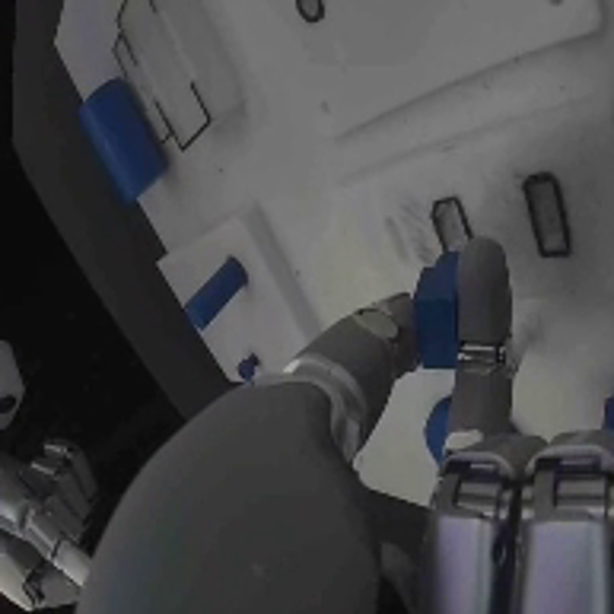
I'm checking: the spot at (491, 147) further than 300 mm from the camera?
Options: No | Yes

No

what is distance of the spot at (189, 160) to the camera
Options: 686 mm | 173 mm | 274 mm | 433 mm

274 mm

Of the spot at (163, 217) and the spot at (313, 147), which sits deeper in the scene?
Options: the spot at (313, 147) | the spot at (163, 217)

the spot at (163, 217)

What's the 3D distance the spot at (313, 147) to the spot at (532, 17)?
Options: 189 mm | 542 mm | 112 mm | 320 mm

112 mm

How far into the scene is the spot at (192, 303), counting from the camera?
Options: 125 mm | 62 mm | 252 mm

252 mm

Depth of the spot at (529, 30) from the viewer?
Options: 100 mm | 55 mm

100 mm

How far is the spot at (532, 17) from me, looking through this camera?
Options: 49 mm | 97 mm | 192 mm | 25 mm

97 mm

